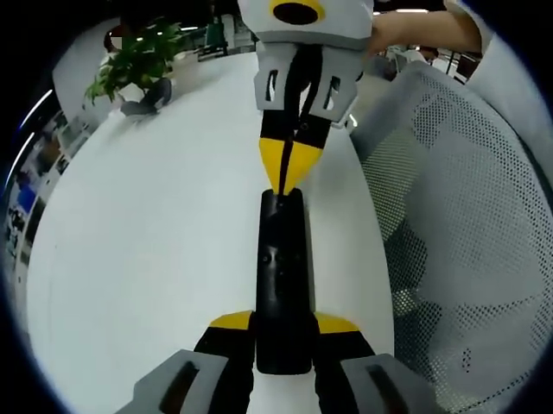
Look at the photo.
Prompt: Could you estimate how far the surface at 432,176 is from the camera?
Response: 14.4 cm

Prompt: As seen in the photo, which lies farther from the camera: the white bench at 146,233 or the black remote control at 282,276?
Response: The white bench

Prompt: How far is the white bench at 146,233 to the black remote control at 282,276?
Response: 16.2 cm

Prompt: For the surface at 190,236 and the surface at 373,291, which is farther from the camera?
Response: The surface at 190,236

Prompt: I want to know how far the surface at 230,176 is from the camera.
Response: 19.7 cm

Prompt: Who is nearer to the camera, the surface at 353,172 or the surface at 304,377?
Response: The surface at 304,377

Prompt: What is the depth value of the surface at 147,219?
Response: 17.0 cm

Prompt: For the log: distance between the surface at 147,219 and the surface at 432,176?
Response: 32.5 cm

